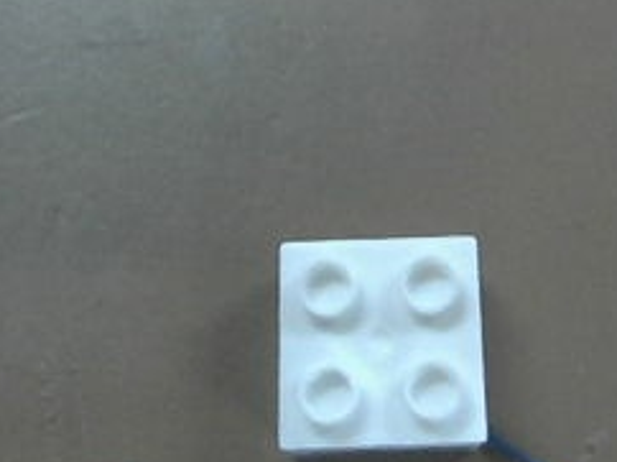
[request] Jaw opening for the block at <376, 315>? Round it. Write numbers in words.
[reply] Three centimetres.
[request] Need depth of the block at <376, 315> from the camera. Round it. Write numbers in words.
[reply] Eighteen centimetres.
